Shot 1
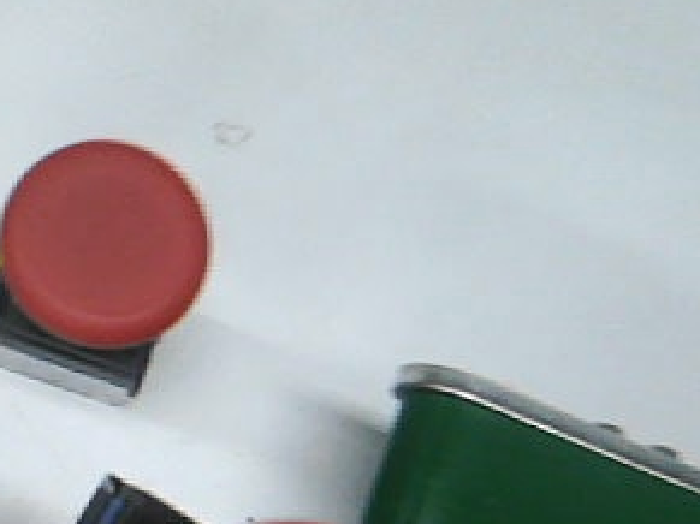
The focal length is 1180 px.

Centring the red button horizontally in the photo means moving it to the right.
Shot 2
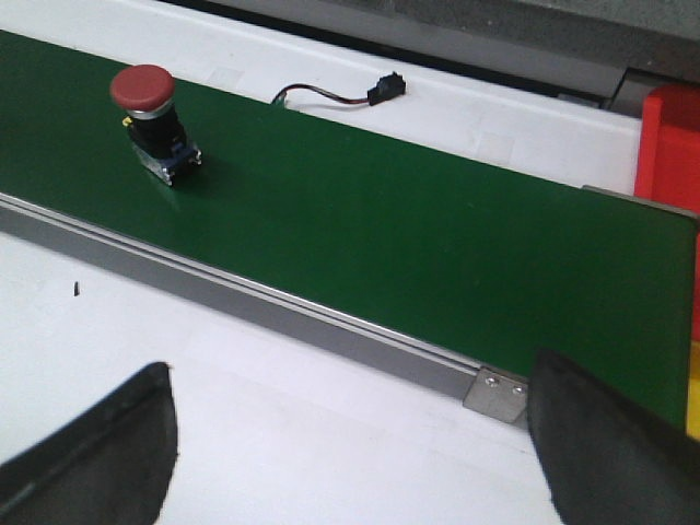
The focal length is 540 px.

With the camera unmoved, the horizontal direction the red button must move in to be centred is right.
